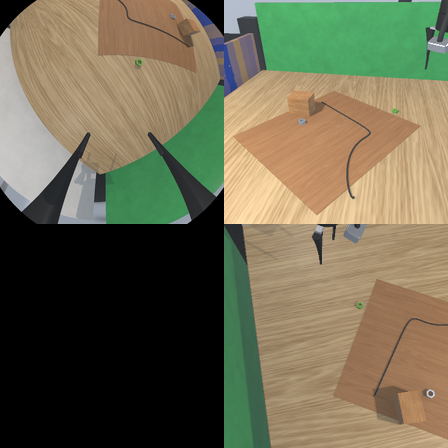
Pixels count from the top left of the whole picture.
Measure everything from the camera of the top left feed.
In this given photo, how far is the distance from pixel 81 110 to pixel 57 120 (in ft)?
0.30

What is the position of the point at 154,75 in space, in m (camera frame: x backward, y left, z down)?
(-0.187, -0.112, -0.095)

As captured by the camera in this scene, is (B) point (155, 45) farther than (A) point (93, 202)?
No

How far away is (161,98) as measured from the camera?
8.20 inches

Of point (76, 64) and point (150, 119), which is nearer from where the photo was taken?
point (76, 64)

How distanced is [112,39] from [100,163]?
1.320ft

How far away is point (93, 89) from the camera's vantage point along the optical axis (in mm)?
194

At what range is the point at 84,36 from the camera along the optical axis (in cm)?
14.5

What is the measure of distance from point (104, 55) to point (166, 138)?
1.095 ft

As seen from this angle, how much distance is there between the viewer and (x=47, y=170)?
15.8 cm

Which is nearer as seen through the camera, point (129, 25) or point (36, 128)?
point (129, 25)

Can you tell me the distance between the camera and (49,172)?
0.16m

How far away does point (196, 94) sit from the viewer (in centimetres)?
20.8

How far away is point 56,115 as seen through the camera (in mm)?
210

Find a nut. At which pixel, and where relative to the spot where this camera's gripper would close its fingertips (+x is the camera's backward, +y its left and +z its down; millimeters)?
[140, 61], offset (-68, -60, -151)

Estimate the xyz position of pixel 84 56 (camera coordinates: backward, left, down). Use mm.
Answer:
(-165, 67, -134)

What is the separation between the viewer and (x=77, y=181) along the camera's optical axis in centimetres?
22.4

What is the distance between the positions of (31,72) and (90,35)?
0.22 m
